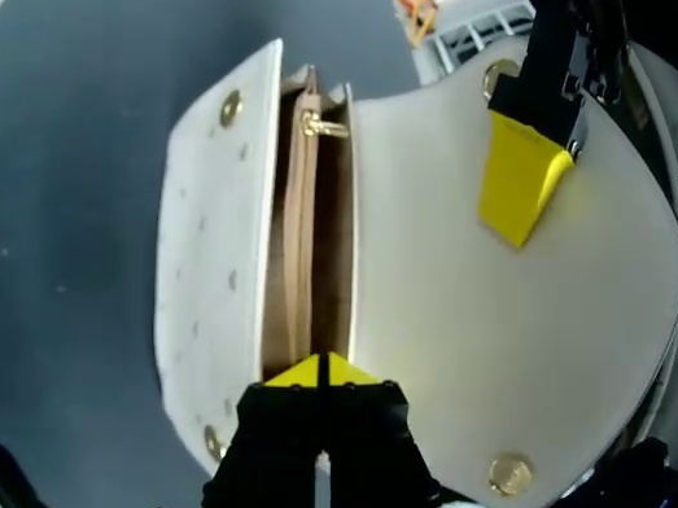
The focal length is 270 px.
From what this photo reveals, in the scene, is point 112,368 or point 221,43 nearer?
point 112,368

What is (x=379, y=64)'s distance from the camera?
359mm

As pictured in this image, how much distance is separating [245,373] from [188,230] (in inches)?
3.23

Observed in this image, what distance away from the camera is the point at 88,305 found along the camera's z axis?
0.397 ft

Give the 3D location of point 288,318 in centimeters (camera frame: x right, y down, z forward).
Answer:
(-1.9, 2.5, 10.4)

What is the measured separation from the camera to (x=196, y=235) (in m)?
0.125

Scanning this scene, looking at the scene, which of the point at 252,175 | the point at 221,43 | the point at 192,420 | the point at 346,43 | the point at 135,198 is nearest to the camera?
the point at 252,175

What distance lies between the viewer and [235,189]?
0.105m

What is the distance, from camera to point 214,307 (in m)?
0.111

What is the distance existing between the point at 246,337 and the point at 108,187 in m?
0.147

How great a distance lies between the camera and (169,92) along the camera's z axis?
0.159 m

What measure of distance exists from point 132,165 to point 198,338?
5.15 inches

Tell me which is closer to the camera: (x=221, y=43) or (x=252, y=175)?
(x=252, y=175)

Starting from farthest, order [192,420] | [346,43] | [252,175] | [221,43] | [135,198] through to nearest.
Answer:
1. [346,43]
2. [221,43]
3. [135,198]
4. [192,420]
5. [252,175]

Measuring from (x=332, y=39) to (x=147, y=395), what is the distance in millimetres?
441

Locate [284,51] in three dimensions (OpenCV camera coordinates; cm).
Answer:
(-5.6, -22.3, 23.8)

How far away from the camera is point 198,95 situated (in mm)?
177

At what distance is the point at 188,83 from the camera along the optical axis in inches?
6.69

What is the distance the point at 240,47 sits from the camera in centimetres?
20.1

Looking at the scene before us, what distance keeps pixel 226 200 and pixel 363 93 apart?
0.297 m

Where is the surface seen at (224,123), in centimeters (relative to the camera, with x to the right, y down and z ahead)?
(-5.5, -6.3, 11.5)

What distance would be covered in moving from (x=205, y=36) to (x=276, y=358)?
0.275 metres
